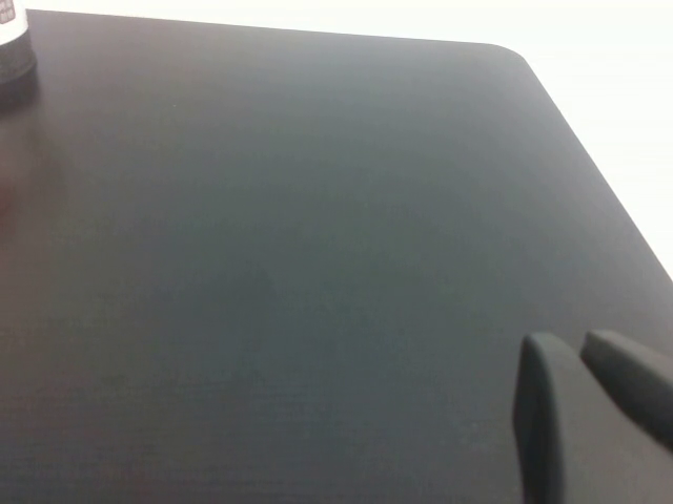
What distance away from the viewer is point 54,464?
201 millimetres

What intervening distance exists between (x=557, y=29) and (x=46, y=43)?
39.0 cm

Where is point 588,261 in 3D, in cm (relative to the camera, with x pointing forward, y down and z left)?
(33.3, 0.2, -13.6)

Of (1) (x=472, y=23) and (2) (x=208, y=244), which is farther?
(1) (x=472, y=23)

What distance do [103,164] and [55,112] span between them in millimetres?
57

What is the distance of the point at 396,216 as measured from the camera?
335 millimetres

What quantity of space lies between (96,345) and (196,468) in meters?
0.064

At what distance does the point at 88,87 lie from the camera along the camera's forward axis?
14.96 inches

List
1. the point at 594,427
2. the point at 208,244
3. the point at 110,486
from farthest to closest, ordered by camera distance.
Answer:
1. the point at 208,244
2. the point at 110,486
3. the point at 594,427

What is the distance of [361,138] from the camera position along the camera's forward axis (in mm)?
392

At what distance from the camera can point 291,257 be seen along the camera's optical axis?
29.5 centimetres

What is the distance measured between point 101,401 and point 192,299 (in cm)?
5.8

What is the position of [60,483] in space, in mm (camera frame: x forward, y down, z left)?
(197, 69, 82)

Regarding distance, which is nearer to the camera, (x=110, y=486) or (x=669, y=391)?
(x=669, y=391)

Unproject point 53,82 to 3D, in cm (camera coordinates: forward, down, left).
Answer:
(37.7, -10.5, 16.2)

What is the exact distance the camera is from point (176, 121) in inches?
14.52

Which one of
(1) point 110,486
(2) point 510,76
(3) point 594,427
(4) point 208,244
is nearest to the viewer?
(3) point 594,427

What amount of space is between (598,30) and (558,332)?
0.339 metres

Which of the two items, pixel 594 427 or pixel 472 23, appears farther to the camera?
pixel 472 23

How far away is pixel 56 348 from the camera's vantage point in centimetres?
23.4

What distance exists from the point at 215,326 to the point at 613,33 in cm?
43.2

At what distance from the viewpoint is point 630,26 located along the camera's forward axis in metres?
0.507

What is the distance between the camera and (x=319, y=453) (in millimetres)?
218
